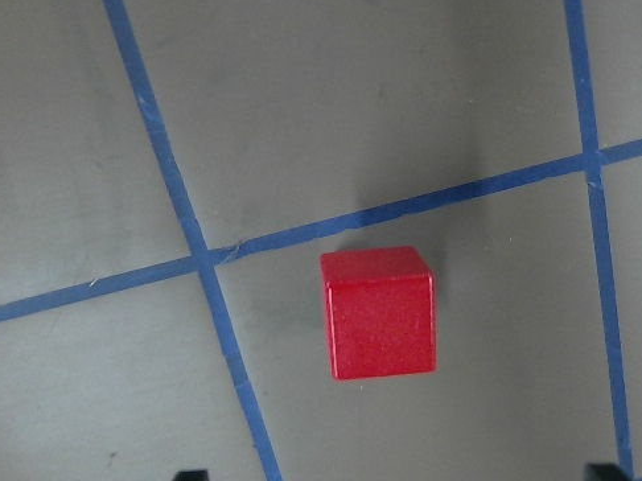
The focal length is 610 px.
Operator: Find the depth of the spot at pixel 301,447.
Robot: About 40.0 centimetres
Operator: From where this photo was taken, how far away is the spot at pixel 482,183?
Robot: About 35.8 centimetres
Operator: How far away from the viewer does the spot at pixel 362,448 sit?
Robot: About 40.2 centimetres
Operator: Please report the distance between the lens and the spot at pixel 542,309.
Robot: About 38.1 centimetres
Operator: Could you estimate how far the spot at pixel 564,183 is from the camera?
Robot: About 36.0 centimetres
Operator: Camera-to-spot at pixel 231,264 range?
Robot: About 36.4 centimetres
